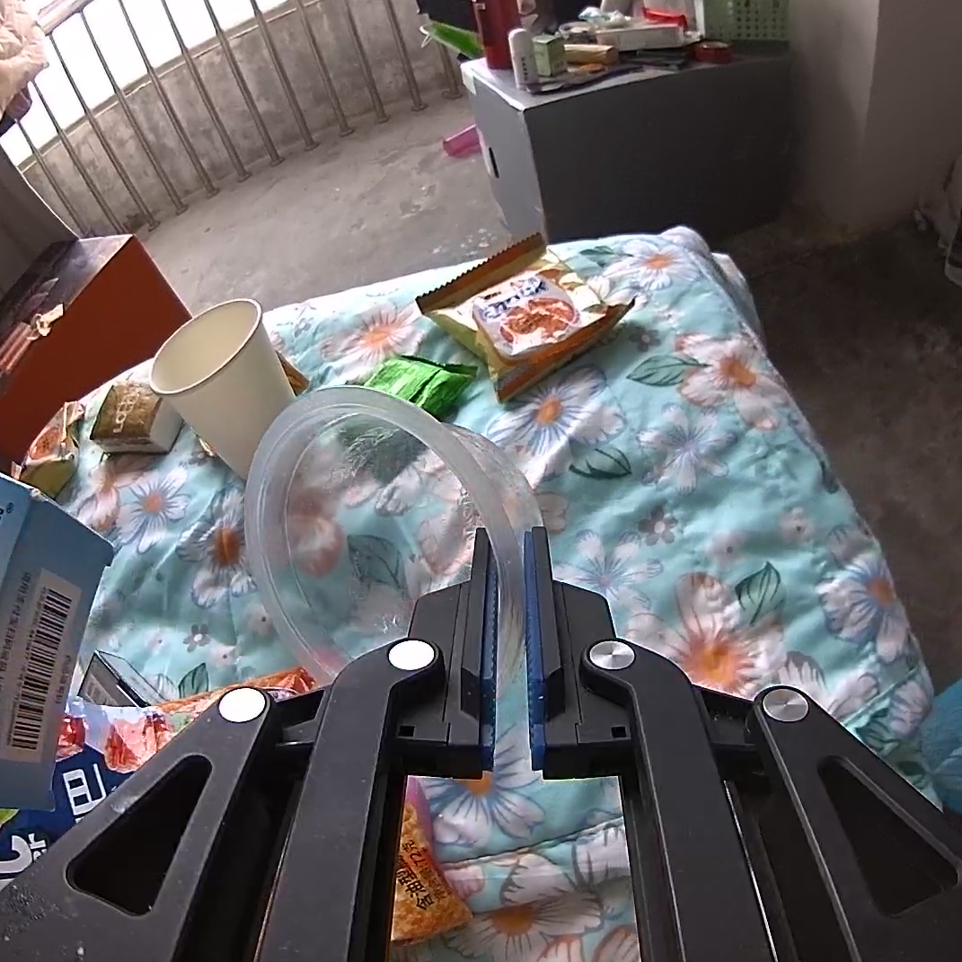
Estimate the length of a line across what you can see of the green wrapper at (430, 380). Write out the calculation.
Physical span ≈ 4.9 cm
Opposite edges: (386, 360), (464, 396)
Span in pixels = √((464 − 386)² + (396 − 360)²) = 86 px
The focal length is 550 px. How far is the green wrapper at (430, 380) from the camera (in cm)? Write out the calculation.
Distance = focal length × physical span ÷ span in pixels = 550 × 4.9 ÷ 86 = 31.3 cm
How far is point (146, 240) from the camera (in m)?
1.75
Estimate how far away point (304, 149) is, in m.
1.84
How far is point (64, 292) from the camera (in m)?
0.71
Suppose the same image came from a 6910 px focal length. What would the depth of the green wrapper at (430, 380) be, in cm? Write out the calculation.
Distance = focal length × physical span ÷ span in pixels = 6910 × 4.9 ÷ 86 = 393.7 cm
